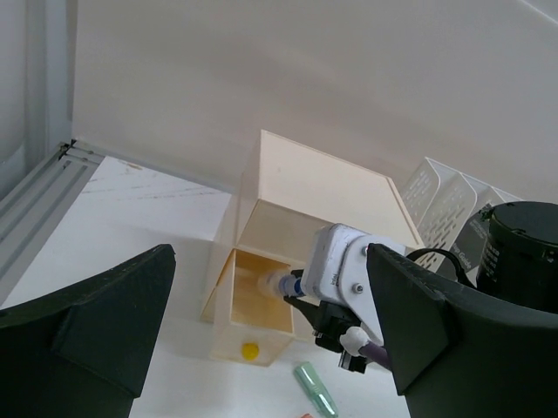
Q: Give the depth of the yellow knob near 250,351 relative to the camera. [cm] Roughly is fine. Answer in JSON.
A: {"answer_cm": 36}
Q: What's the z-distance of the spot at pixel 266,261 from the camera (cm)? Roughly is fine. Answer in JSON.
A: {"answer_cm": 49}
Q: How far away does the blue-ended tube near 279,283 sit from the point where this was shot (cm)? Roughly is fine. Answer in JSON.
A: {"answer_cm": 35}
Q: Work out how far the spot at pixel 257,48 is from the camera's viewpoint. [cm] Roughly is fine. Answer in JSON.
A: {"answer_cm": 60}
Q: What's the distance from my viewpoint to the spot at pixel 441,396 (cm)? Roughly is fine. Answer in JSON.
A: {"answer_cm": 8}
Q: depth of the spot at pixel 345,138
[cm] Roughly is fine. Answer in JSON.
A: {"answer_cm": 72}
